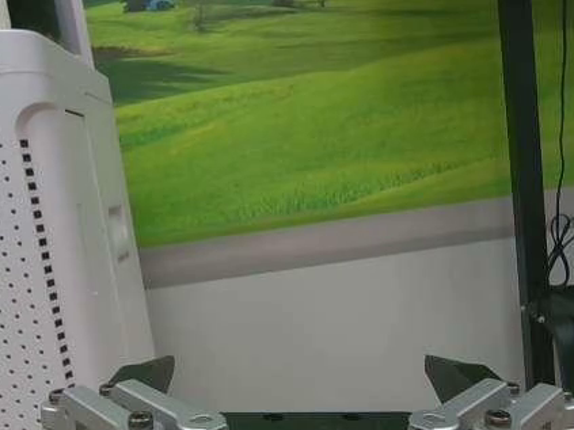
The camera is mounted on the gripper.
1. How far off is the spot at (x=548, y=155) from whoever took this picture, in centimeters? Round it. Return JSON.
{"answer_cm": 106}
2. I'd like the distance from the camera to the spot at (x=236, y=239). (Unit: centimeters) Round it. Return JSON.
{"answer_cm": 106}
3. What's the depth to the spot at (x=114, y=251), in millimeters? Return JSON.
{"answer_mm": 671}
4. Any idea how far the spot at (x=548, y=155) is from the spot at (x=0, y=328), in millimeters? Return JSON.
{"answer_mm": 993}
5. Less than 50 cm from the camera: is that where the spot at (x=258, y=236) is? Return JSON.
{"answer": false}
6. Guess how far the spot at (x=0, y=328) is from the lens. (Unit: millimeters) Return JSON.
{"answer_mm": 516}
